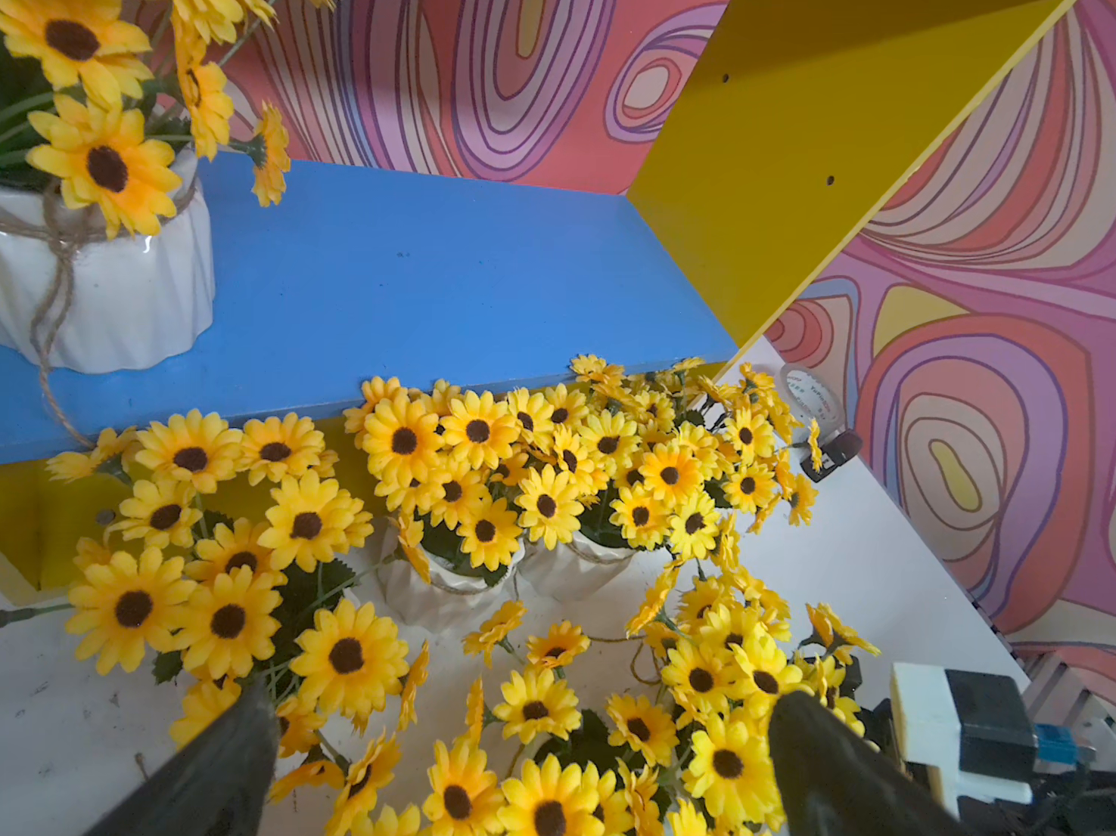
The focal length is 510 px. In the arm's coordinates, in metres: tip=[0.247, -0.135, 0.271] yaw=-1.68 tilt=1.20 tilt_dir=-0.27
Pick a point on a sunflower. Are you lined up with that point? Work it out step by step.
Sunflower: at (132, 597)
Where the gripper would land if lowered vertically: (404, 792)
Gap right in the picture ≈ -0.099 m
Gap up in the picture ≈ 0.048 m
Picture right, in the arm's axes = (cos(yaw), sin(yaw)) = (cos(-1.68), sin(-1.68)) = (-0.109, -0.994)
Picture up, in the arm's axes = (-sin(yaw), cos(yaw)) = (0.994, -0.109)
Move = gap right × picture right + gap up × picture up = -0.099 × (-0.109, -0.994) + 0.048 × (0.994, -0.109) = (0.059, 0.093) m
New position = tip + move = (0.247, -0.135) + (0.059, 0.093) = (0.306, -0.042) m
Distance to move = √(0.059² + 0.093²) = 0.110 m
Lined up (within 0.02 m)? 0.110 ≥ 0.02, so no
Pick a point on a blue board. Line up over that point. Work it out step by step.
Blue board: at (408, 276)
Where the gripper would land if lowered vertically: (404, 792)
Gap right in the picture ≈ -0.034 m
Gap up in the picture ≈ 0.264 m
Picture right, in the arm's axes = (cos(yaw), sin(yaw)) = (cos(-1.68), sin(-1.68)) = (-0.109, -0.994)
Picture up, in the arm's axes = (-sin(yaw), cos(yaw)) = (0.994, -0.109)
Move = gap right × picture right + gap up × picture up = -0.034 × (-0.109, -0.994) + 0.264 × (0.994, -0.109) = (0.266, 0.005) m
New position = tip + move = (0.247, -0.135) + (0.266, 0.005) = (0.513, -0.130) m
Distance to move = √(0.266² + 0.005²) = 0.266 m
Lined up before the move (within 0.02 m)? 0.266 ≥ 0.02, so no
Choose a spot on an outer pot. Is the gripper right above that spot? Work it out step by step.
Outer pot: at (141, 311)
Where the gripper would land if lowered vertically: (404, 792)
Gap right in the picture ≈ -0.135 m
Gap up in the picture ≈ 0.149 m
Picture right, in the arm's axes = (cos(yaw), sin(yaw)) = (cos(-1.68), sin(-1.68)) = (-0.109, -0.994)
Picture up, in the arm's axes = (-sin(yaw), cos(yaw)) = (0.994, -0.109)
Move = gap right × picture right + gap up × picture up = -0.135 × (-0.109, -0.994) + 0.149 × (0.994, -0.109) = (0.163, 0.118) m
New position = tip + move = (0.247, -0.135) + (0.163, 0.118) = (0.410, -0.017) m
Distance to move = √(0.163² + 0.118²) = 0.201 m
Lined up (within 0.02 m)? 0.201 ≥ 0.02, so no
